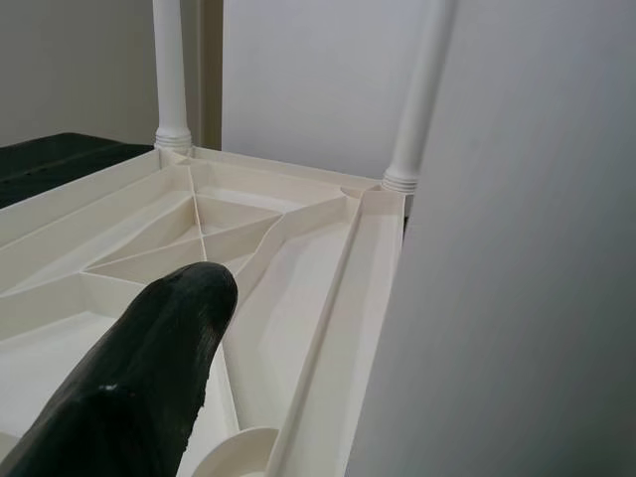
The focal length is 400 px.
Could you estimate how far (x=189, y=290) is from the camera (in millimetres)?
81

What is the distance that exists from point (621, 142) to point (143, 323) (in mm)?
114

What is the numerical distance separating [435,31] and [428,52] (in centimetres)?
2.4

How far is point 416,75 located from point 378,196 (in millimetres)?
159

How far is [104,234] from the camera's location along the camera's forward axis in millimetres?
380

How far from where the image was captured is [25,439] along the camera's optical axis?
6.1 cm

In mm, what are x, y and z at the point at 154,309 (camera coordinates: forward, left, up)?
(73, 30, -14)

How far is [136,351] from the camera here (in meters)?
0.06

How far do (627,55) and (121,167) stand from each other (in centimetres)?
47.0

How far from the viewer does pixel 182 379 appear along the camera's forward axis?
0.07 meters

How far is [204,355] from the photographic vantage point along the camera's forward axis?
0.08 metres

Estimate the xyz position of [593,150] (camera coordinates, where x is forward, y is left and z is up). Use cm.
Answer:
(10.0, -6.9, 2.0)

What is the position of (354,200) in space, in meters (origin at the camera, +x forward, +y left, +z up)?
(0.522, -0.047, 0.042)

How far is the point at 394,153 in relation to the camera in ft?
1.80

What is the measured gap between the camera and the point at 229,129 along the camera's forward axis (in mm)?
615

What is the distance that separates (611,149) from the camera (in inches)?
3.84
